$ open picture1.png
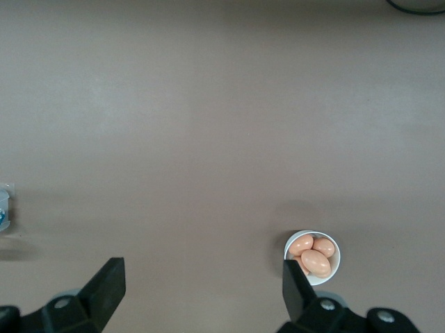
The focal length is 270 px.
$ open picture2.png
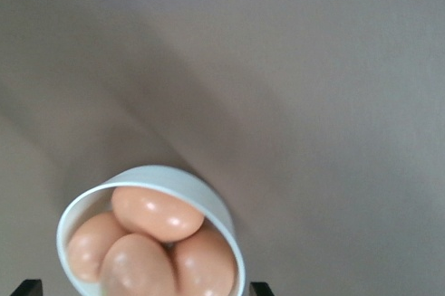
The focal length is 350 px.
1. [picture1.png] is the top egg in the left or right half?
Right.
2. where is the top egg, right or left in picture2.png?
Left.
